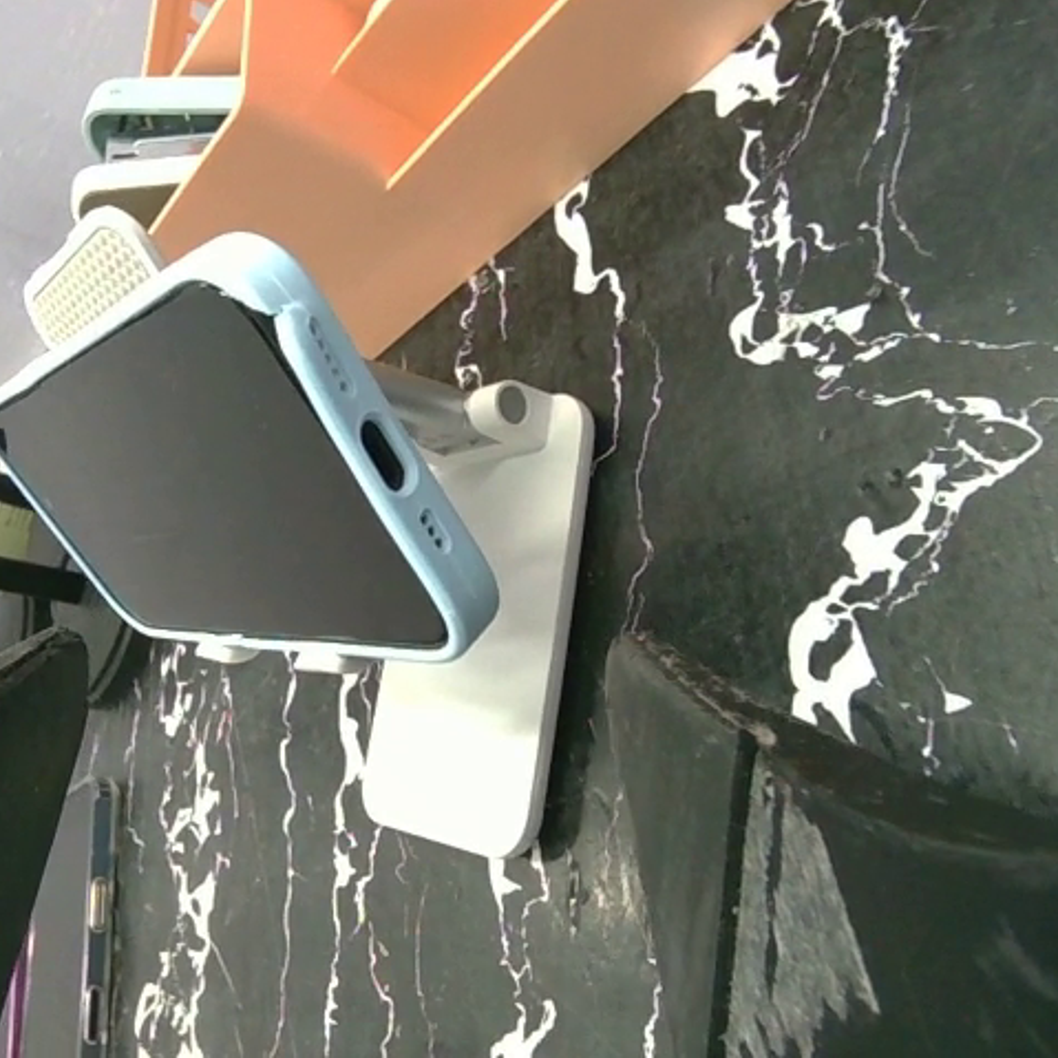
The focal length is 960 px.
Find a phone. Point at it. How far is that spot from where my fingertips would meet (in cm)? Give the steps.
Where the fingertips would meet: pixel (342, 651), depth ≈ 14.9 cm
Phone: pixel (206, 451), depth ≈ 16.5 cm
Ahead = object depth - fingertip depth = 16.5 - 14.9 = 1.6 cm
Right of the fingertips ≈ -2.4 cm
Down from the fingertips ≈ -3.2 cm
Total distance = sqrt(ahead^2 + right^2 + down^2) = sqrt(1.6^2 + (-2.4)^2 + (-3.2)^2) = 4.3 cm
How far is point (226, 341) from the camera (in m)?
0.138
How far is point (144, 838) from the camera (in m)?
0.389
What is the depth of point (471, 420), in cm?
23.0
